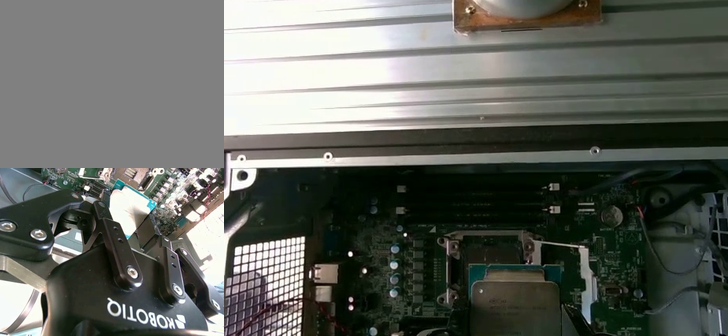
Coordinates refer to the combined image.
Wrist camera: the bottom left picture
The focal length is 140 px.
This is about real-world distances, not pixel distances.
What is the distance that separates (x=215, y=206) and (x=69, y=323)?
0.32m

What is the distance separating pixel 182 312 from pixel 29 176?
31.1cm

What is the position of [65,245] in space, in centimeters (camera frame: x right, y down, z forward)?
(-6.6, -0.9, 19.8)

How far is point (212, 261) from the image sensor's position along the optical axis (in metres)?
0.22

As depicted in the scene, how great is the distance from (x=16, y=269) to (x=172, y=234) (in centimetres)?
32.6

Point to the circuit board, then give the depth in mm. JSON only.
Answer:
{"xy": [182, 189], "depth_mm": 267}

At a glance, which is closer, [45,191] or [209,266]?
[209,266]

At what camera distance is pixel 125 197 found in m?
0.12

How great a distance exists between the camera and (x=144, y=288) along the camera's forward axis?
6.6 centimetres

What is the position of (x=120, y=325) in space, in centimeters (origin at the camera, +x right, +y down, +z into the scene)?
(0.3, 2.6, 4.9)

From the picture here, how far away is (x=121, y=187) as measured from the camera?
13.0 cm

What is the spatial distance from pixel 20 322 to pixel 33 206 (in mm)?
283

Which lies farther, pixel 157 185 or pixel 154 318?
pixel 157 185

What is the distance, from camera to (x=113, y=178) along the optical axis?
0.832 feet

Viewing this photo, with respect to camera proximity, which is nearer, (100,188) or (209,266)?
(209,266)

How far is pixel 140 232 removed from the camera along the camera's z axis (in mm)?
139

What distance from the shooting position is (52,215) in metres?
0.07

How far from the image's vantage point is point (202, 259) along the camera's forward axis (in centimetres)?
24.3
